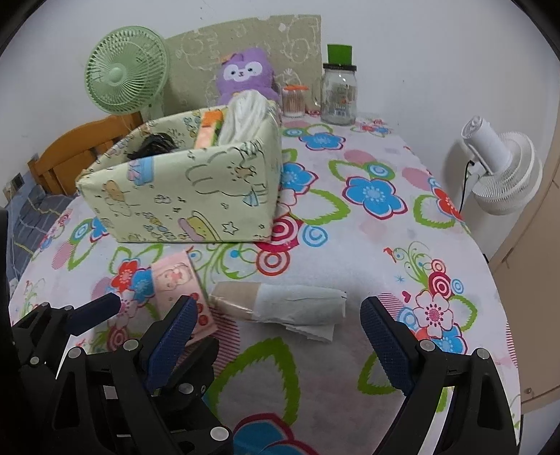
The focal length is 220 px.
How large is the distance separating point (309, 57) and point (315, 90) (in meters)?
0.096

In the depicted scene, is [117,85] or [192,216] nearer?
[192,216]

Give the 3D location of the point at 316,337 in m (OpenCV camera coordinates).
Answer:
(0.025, 0.075, 0.138)

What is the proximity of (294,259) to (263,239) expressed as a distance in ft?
0.107

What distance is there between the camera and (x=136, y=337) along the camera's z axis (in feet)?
0.457

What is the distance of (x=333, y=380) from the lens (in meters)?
0.116

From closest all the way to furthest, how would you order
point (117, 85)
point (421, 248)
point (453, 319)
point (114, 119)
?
point (453, 319) < point (421, 248) < point (117, 85) < point (114, 119)

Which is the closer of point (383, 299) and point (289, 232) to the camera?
point (383, 299)

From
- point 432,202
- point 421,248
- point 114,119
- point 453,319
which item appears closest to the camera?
point 453,319

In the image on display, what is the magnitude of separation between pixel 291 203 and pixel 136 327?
7.95 inches

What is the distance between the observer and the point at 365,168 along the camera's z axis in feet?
0.982

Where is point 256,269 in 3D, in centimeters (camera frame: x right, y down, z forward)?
(-2.0, 3.6, 18.6)

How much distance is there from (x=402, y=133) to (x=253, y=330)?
2.174ft

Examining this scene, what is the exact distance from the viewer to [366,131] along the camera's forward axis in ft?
1.354

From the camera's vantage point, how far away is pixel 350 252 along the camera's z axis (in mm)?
192

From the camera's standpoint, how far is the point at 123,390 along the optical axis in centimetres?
4.2

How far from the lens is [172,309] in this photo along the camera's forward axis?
0.092 meters

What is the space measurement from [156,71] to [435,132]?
762 millimetres

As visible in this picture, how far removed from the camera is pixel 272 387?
0.116 metres

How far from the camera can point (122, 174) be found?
0.474 ft

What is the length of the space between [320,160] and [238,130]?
0.176m

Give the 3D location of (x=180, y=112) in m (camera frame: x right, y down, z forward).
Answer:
(-0.301, -0.352, 0.561)

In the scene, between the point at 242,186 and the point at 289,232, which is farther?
the point at 289,232
